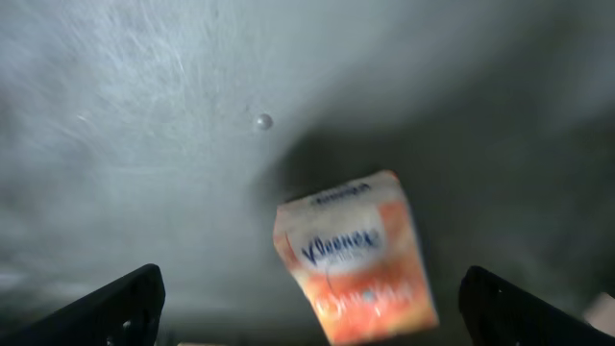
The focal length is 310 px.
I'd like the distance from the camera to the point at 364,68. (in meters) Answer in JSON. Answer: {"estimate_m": 0.114}
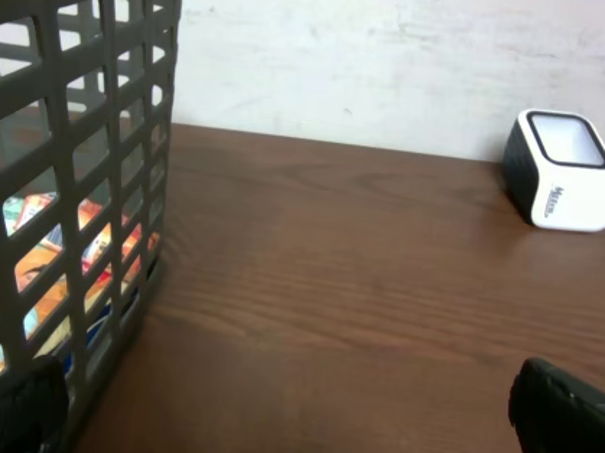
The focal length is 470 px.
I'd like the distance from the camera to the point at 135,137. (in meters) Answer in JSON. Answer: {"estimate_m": 0.213}
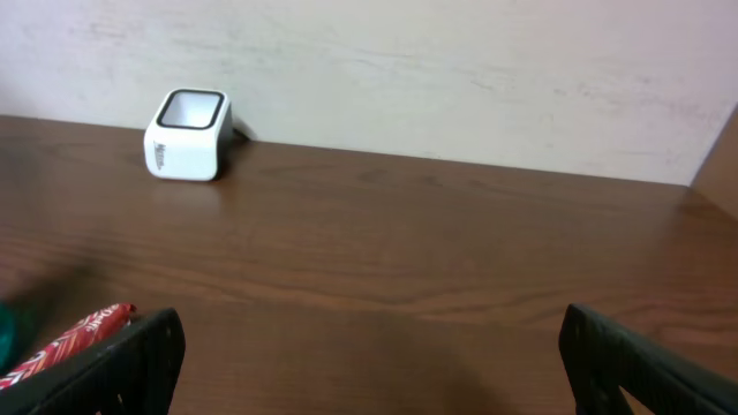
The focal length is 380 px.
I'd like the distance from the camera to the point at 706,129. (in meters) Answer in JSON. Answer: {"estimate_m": 0.572}
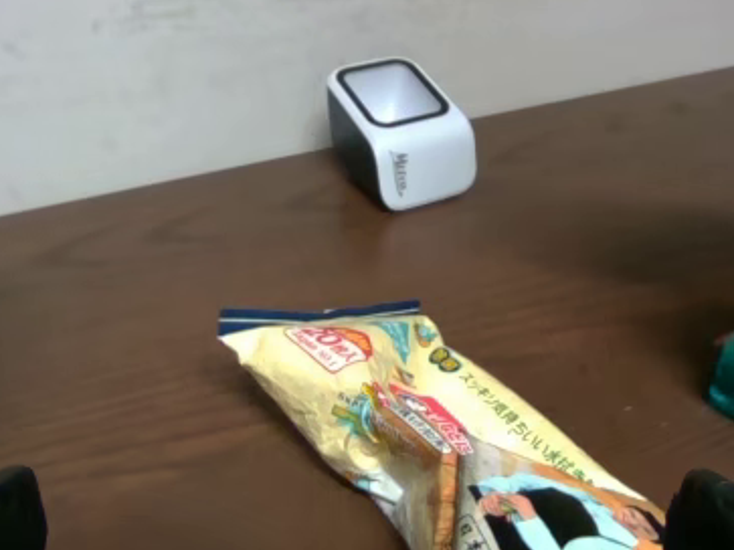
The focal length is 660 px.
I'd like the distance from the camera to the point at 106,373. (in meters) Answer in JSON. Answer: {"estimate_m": 0.374}
